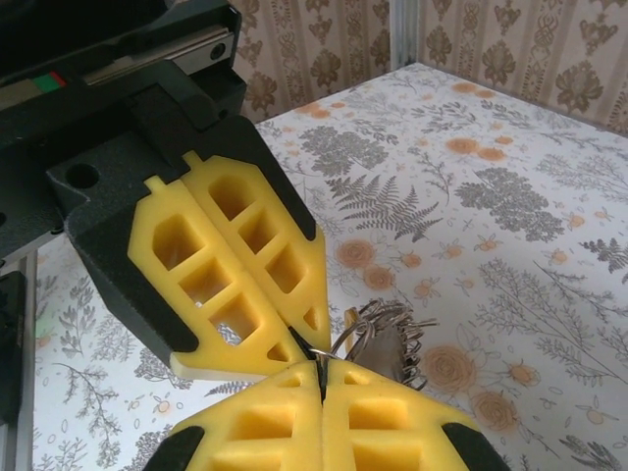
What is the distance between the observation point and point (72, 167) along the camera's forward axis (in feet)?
0.27

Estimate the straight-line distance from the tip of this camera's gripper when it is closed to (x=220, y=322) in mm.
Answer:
29

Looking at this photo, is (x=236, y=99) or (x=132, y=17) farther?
(x=236, y=99)

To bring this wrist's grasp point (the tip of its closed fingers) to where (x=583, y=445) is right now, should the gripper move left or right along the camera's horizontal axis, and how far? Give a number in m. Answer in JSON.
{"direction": "right", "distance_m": 0.173}

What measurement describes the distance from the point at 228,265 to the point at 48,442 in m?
0.33

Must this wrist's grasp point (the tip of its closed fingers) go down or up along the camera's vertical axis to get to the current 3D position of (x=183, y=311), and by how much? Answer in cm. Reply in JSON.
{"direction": "up", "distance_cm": 1.9}

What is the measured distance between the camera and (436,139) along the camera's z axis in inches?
21.07

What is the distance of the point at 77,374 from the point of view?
0.34 metres

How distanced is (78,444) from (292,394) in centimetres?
31.8

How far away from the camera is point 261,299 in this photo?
3.74 inches

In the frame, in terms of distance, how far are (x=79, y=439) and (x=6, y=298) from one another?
212 mm

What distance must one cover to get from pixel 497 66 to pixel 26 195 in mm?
725

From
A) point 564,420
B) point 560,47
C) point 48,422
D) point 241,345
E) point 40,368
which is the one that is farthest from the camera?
point 560,47

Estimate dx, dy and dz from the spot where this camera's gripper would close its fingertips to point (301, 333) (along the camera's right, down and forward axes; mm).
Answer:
(-5, -10, 8)

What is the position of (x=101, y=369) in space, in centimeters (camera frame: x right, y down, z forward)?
(-19.5, 12.1, 34.3)

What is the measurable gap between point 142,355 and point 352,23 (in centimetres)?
67.8

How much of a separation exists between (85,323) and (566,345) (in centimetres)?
44.0

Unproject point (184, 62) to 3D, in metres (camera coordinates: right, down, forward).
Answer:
(-0.038, -0.050, 0.110)

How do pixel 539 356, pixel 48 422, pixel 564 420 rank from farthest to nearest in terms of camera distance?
pixel 48 422
pixel 539 356
pixel 564 420

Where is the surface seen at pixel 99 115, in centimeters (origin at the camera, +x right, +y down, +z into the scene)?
(-4.8, -2.7, 8.4)

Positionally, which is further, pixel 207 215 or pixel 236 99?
pixel 236 99

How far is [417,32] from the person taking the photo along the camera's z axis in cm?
76.5

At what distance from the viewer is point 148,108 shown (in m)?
0.09

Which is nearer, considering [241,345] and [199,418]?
[199,418]

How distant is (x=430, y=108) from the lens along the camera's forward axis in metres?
0.60

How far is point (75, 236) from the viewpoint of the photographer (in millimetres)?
76

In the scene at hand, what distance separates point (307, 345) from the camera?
0.330ft
